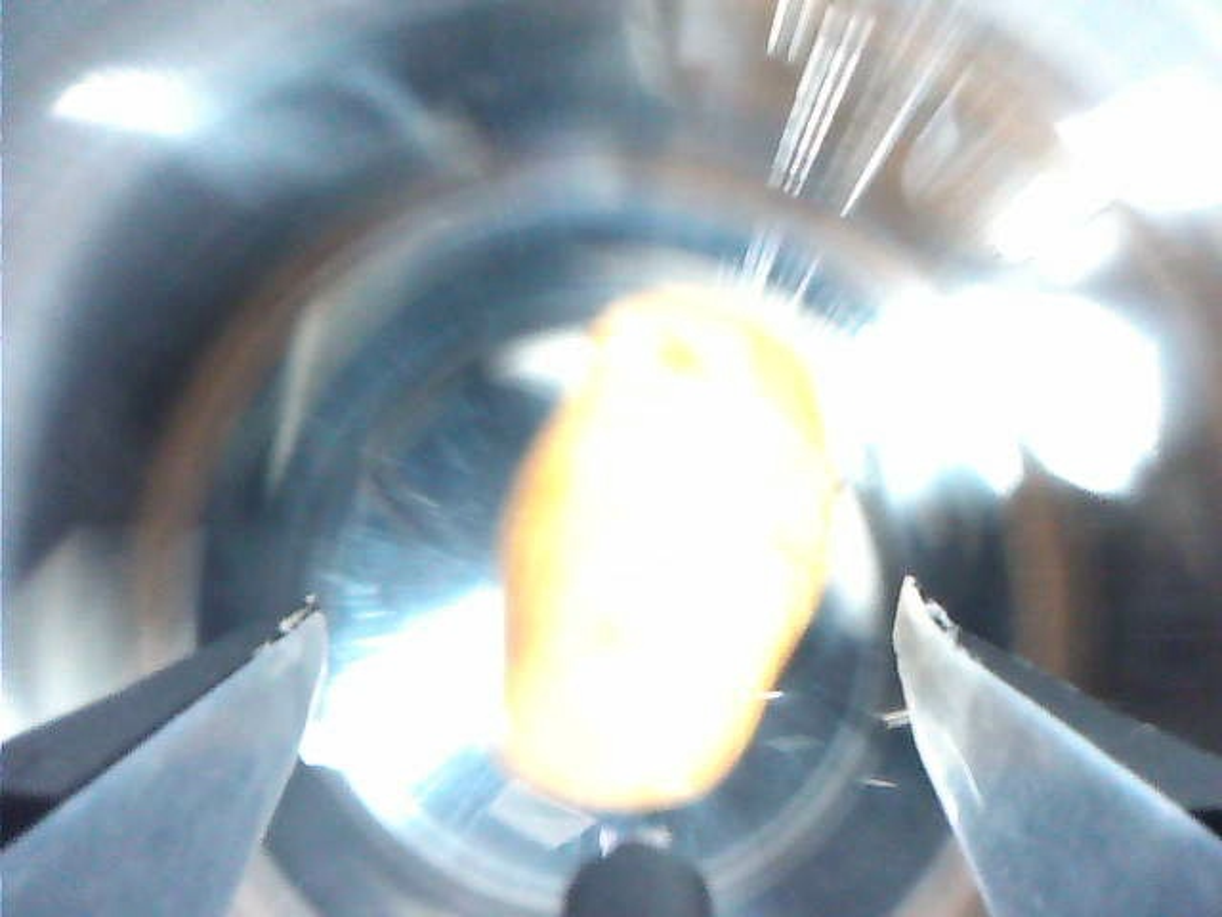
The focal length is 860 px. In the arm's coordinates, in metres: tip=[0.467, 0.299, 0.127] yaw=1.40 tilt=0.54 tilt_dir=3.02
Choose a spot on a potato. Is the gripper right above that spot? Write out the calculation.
Potato: pixel (659, 554)
Spot straight below the gripper: (625, 621)
Offset right in the image ≈ 0.004 m
Offset up in the image ≈ 0.010 m
Image right, in the arm's axes = (cos(yaw), sin(yaw)) = (cos(1.40), sin(1.40)) = (0.170, 0.985)
Image up, in the arm's axes = (-sin(yaw), cos(yaw)) = (-0.985, 0.170)
Move = offset right × image right + offset up × image up = 0.004 × (0.170, 0.985) + 0.010 × (-0.985, 0.170) = (-0.009, 0.006) m
Target = tip + move = (0.467, 0.299) + (-0.009, 0.006) = (0.458, 0.305) m
Distance to move = √((-0.009)² + 0.006²) = 0.011 m
Lined up (within 0.02 m)? 0.011 < 0.02, so yes
